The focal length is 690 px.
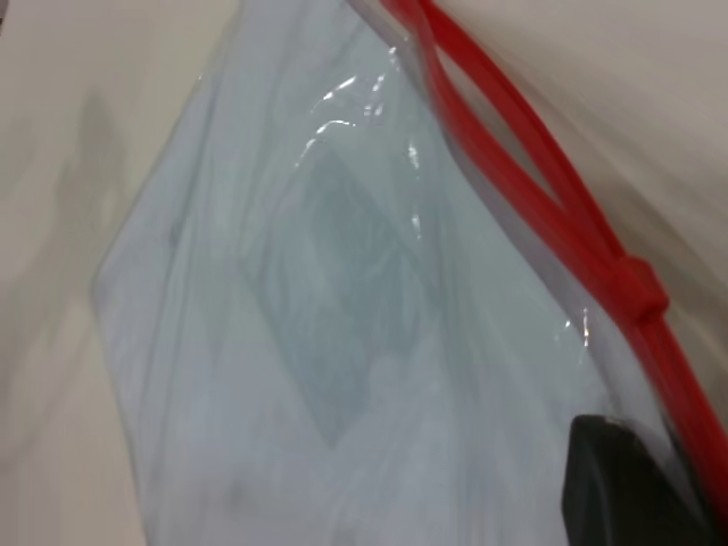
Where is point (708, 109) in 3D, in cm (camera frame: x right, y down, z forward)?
(7.9, -3.8, 15.8)

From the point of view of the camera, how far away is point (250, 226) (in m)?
0.287

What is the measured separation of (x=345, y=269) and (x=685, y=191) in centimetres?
11.7

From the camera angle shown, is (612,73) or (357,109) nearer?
(612,73)

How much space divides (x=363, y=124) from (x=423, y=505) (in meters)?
0.130

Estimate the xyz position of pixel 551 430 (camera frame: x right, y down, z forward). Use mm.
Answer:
(50, 39, 179)

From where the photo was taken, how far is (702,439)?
11.4cm

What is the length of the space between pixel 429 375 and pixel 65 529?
258 millimetres

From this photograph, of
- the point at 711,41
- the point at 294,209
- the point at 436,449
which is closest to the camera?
the point at 711,41

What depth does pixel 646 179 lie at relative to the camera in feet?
0.543

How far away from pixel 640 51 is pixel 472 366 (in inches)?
3.71

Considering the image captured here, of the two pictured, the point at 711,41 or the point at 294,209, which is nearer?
the point at 711,41

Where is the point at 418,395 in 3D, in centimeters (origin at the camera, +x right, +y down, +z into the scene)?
(1.9, 3.6, 21.5)

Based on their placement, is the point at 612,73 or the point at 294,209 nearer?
the point at 612,73

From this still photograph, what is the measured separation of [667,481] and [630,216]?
68 mm

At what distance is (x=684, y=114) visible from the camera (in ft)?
0.531

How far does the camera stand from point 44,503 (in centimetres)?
39.6

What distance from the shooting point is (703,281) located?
0.153 metres

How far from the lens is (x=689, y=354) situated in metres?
0.153

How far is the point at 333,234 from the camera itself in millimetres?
250

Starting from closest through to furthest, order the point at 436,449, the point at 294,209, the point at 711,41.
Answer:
1. the point at 711,41
2. the point at 436,449
3. the point at 294,209

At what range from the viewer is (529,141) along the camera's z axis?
194 millimetres

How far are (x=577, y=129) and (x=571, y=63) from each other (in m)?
0.019
